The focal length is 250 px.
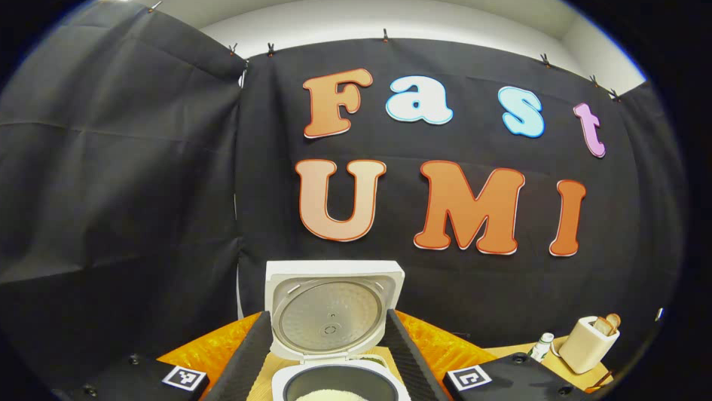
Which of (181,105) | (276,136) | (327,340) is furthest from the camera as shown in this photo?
(276,136)

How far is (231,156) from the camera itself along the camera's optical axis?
34.21 inches

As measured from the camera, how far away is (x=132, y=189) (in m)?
0.450

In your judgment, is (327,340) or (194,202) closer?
(327,340)

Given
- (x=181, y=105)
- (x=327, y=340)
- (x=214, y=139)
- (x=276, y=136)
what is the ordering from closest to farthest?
(x=327, y=340)
(x=181, y=105)
(x=214, y=139)
(x=276, y=136)

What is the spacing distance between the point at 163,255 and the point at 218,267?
0.258m

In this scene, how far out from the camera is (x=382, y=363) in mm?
546

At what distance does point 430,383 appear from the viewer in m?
0.066

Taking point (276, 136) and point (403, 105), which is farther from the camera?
point (276, 136)

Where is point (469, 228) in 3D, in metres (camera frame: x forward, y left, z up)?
(0.708, -0.365, -0.096)

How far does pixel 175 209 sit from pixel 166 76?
1.708 ft

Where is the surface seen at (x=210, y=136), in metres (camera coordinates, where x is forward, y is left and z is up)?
(0.749, 0.529, 0.281)

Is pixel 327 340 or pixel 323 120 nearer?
pixel 327 340

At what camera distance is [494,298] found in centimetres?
66.9

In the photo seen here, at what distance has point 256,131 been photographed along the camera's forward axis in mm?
881

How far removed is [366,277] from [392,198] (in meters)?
0.438

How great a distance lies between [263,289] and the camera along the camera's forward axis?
0.881 meters

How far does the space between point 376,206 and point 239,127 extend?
66.8 cm

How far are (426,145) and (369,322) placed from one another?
24.23 inches

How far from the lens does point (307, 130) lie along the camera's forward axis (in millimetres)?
842

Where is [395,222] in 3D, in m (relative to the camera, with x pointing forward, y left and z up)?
(0.766, -0.127, -0.080)

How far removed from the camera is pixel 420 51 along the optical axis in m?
0.769

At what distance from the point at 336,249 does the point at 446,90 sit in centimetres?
76.0
